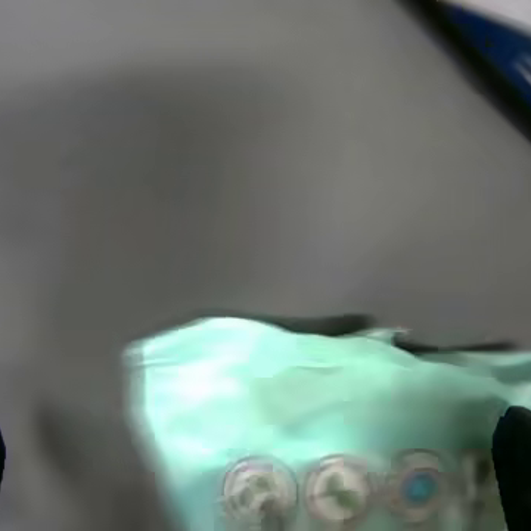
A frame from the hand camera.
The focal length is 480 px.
How far would the fingers have to move in a straight line to touch the mint-green packet at (326, 397)?
1.8cm.
